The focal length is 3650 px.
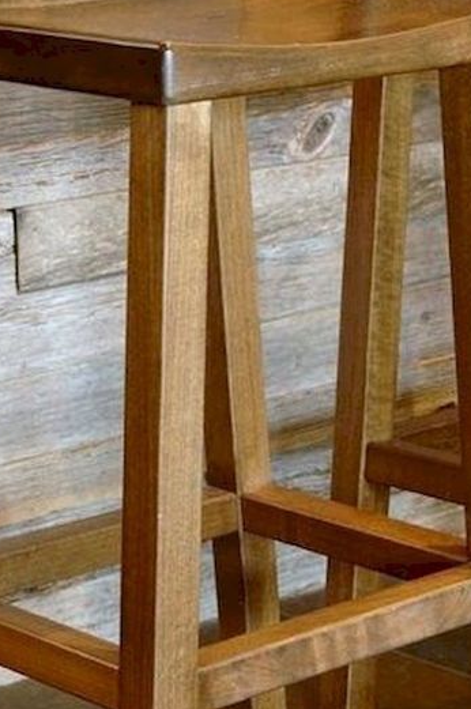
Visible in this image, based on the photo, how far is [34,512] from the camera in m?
4.18

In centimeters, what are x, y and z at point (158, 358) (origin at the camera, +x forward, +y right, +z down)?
(280, -6, 0)

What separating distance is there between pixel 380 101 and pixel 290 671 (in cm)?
87

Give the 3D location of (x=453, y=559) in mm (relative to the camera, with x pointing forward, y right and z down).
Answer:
(3346, 201, 189)

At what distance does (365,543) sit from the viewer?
3.46 meters

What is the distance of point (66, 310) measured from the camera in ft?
13.5

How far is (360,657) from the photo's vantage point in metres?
3.17

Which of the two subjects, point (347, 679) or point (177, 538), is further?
point (347, 679)

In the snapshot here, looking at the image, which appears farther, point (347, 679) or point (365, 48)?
point (347, 679)

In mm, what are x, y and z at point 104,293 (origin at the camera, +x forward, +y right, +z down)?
(4177, -150, -70)

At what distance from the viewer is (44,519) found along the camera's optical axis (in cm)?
420

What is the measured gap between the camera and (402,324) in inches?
181

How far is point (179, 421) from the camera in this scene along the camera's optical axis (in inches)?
111

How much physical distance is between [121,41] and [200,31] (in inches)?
6.0

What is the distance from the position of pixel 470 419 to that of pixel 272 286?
45.9 inches

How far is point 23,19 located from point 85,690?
553 millimetres

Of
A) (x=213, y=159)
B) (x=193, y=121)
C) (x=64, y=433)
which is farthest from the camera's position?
(x=64, y=433)

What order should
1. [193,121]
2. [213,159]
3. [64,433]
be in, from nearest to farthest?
1. [193,121]
2. [213,159]
3. [64,433]

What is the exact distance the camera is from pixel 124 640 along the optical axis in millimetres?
2927

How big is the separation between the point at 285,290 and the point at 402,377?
1.04ft

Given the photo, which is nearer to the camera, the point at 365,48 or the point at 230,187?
the point at 365,48

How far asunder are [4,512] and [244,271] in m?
0.65

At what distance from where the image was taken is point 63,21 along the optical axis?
2.97 m
